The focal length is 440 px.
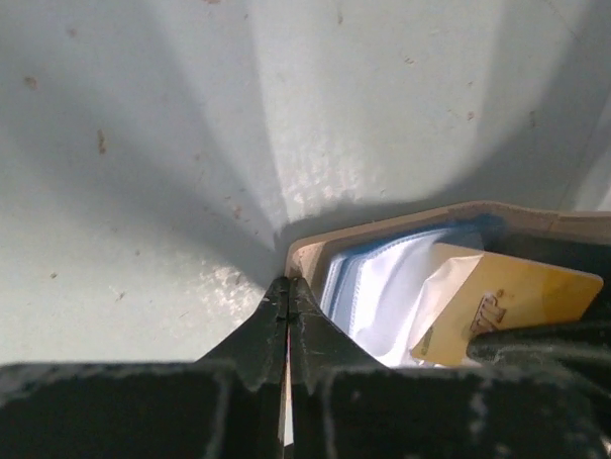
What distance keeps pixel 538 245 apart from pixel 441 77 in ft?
0.266

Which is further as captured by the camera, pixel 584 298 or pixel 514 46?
pixel 584 298

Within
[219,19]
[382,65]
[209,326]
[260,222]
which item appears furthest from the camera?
[209,326]

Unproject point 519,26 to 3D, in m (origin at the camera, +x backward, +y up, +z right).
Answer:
(-0.115, 0.053, 0.056)

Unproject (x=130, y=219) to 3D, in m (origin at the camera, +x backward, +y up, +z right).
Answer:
(-0.110, 0.002, -0.045)

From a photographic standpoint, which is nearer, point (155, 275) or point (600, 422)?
point (155, 275)

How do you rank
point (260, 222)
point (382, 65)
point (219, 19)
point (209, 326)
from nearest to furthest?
1. point (219, 19)
2. point (382, 65)
3. point (260, 222)
4. point (209, 326)

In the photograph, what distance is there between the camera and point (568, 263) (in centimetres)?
16.2

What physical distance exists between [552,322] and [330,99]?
12.3 cm

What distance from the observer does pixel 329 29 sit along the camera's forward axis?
97 mm

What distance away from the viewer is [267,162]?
4.49 inches

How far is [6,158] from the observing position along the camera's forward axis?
3.49 inches

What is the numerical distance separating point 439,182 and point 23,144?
0.386 feet

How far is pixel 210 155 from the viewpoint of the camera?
0.349ft

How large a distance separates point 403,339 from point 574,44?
11.7 centimetres

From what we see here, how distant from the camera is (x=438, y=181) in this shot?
14.4cm

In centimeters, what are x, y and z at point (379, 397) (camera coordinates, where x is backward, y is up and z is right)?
(-3.3, -1.3, 0.6)

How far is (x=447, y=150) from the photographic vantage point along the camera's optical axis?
0.136 metres

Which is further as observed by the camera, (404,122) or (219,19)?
(404,122)

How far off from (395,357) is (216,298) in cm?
8.5

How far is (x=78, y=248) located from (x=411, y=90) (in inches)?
3.78

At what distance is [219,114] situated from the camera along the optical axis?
10.0 cm

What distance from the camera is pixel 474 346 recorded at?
18.2cm
